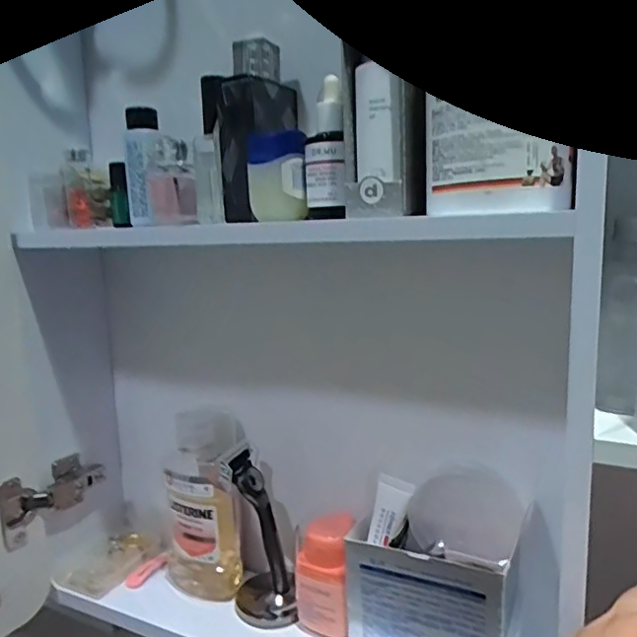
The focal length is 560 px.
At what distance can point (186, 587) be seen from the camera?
54.1 centimetres

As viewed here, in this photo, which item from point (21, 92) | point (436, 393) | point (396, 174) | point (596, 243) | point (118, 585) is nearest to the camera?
point (596, 243)

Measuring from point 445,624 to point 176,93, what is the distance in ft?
1.577

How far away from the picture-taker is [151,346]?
657 millimetres

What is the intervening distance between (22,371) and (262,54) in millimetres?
347

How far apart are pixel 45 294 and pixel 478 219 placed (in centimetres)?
39.5

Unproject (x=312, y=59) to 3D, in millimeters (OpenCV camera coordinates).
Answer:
(-5, -205, 443)

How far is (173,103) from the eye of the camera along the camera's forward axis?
493mm

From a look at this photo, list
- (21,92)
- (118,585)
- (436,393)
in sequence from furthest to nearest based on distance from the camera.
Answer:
1. (436,393)
2. (118,585)
3. (21,92)

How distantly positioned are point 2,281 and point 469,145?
0.485m

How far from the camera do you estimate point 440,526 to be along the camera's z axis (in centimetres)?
44.3

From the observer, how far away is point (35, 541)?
1.699 ft

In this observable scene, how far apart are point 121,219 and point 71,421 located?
21.4 cm

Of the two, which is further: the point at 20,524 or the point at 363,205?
the point at 20,524

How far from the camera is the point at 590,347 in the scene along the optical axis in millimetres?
300

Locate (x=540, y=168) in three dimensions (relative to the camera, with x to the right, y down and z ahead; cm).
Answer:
(12.3, -8.3, 30.9)

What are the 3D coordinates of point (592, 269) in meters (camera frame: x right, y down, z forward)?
(0.142, -0.025, 0.291)

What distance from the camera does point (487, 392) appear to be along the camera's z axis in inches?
24.76

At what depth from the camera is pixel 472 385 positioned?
627 millimetres

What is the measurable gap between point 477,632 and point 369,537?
0.097 meters

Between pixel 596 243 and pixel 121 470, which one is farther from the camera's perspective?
pixel 121 470

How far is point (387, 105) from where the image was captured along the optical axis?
1.107 ft

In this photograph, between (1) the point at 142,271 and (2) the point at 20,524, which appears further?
(1) the point at 142,271
